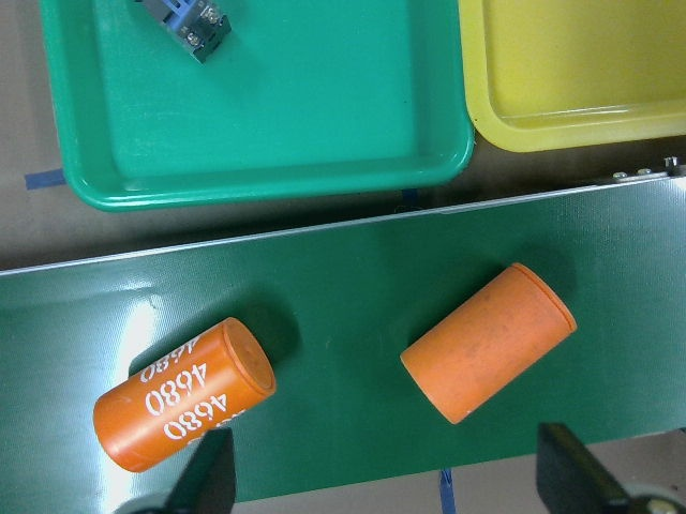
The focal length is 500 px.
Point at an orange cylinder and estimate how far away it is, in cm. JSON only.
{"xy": [218, 375], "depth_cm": 24.2}
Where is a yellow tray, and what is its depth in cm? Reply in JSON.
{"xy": [580, 72], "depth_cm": 33.4}
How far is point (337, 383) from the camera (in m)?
0.283
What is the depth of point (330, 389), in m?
0.283
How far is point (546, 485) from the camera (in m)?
0.139
